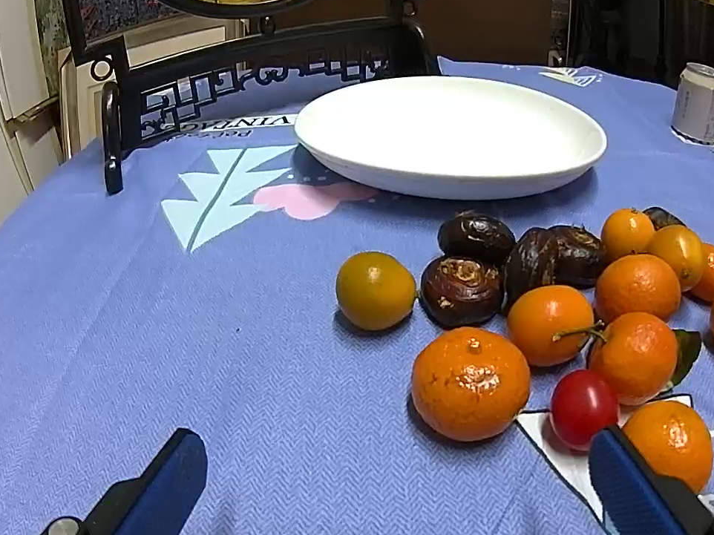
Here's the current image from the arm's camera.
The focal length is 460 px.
Input: Assuming the lens faces north, is the mandarin at x=471, y=378 west or east of the red cherry tomato at x=583, y=398? Return JSON.
Output: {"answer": "west"}
Input: If the robot finishes with the red cherry tomato at x=583, y=398 and moves on to the drink can at x=702, y=96, is its sideways motion in the image to the right or left? Return JSON.
Output: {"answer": "right"}
Input: Of the right or left border of the picture, which does the drink can at x=702, y=96 sit away from? Return JSON.
Output: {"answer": "left"}
Input: Would the drink can at x=702, y=96 need a longer hook than the yellow-green fruit at x=376, y=290 to pull it in to the camera? Return JSON.
Output: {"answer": "yes"}
